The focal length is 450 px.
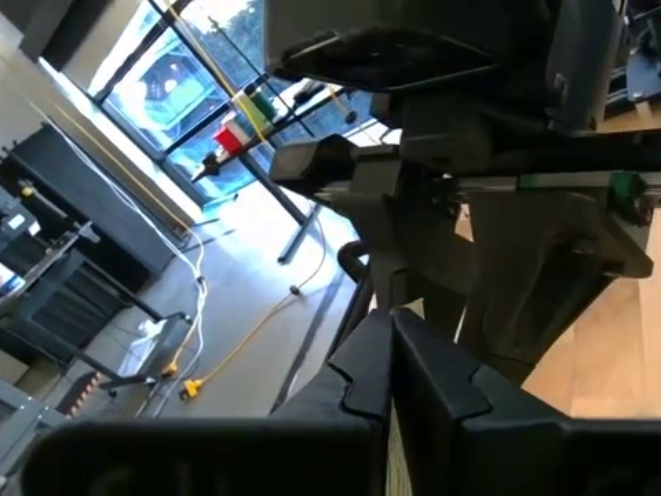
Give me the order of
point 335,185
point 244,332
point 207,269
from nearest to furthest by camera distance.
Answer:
point 335,185 < point 244,332 < point 207,269

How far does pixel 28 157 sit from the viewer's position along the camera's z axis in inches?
153.35

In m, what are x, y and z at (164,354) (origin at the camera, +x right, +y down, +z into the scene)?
(-1.149, 0.742, 3.127)

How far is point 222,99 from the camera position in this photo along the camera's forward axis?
13.519 ft

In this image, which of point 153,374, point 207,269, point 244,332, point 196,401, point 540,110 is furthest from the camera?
point 207,269

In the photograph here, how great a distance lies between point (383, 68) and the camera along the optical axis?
0.394 ft

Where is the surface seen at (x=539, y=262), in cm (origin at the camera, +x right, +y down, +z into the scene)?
(5.6, 0.4, 11.7)

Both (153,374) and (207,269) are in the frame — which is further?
(207,269)

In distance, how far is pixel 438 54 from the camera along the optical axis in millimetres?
110

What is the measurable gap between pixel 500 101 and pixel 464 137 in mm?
14

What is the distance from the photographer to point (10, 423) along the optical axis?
241.5 centimetres

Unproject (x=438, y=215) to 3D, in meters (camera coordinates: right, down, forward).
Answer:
(0.038, -0.011, 0.157)

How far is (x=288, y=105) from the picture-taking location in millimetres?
2281

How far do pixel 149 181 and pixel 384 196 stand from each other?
498.2 centimetres

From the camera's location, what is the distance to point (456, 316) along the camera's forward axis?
0.163 meters

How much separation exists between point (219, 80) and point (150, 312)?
198.5 centimetres

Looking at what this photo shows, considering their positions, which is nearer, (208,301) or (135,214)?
(208,301)

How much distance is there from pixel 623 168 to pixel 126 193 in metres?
4.899

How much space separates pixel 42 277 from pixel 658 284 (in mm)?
3068

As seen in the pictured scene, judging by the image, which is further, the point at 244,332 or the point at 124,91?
the point at 124,91

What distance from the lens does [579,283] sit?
13.0 centimetres

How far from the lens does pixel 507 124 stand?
123mm

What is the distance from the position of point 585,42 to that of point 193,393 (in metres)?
2.762
